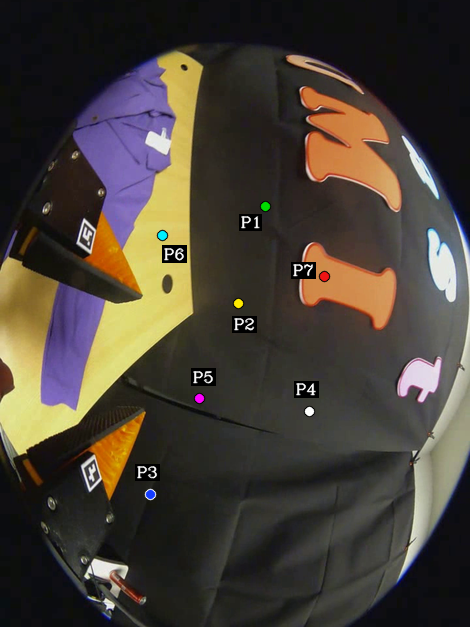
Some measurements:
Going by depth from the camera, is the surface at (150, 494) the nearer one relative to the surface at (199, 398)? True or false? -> true
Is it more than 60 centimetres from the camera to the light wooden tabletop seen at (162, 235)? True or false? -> false
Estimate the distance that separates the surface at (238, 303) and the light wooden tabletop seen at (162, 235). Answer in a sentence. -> From the surface at (238, 303) to the light wooden tabletop seen at (162, 235) it is 31.8 centimetres.
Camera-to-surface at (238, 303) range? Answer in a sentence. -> The estimated depth of the surface at (238, 303) from the camera is 62.5 centimetres.
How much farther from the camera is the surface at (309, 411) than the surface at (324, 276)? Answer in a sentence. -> The distance from the camera to the surface at (309, 411) exceeds that to the surface at (324, 276) by 13.5 centimetres.
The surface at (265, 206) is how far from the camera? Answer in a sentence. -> The range from the camera to the surface at (265, 206) is 49.3 centimetres.
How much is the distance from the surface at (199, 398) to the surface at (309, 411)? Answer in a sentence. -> Between the surface at (199, 398) and the surface at (309, 411), the distance is 48.9 centimetres.
